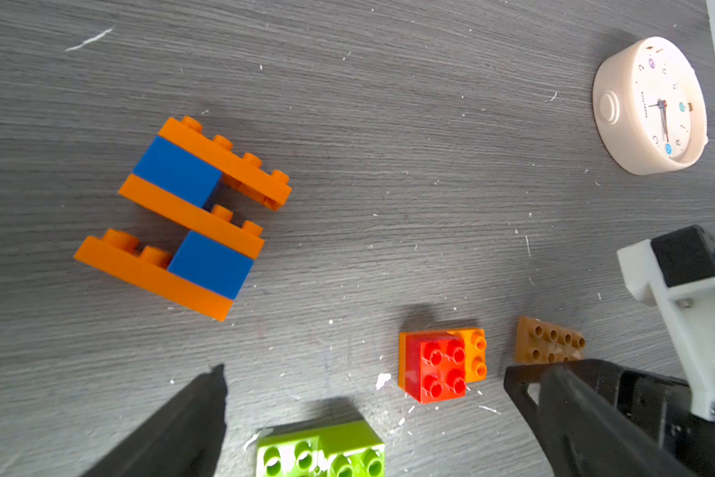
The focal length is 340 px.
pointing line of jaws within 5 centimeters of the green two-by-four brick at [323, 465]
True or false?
False.
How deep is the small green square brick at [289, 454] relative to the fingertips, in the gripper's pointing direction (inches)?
~1.6 inches.
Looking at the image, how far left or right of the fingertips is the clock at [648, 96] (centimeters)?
Right by 27.2 centimeters.
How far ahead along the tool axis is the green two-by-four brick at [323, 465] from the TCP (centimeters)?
~3.7 centimeters.
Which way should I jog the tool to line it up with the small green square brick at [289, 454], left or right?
Left.
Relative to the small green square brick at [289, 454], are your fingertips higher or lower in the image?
Higher.
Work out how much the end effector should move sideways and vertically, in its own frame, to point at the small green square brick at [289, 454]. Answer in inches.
Left by 1.8 inches; down by 4.1 inches.
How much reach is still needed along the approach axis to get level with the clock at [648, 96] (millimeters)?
~283 millimeters.
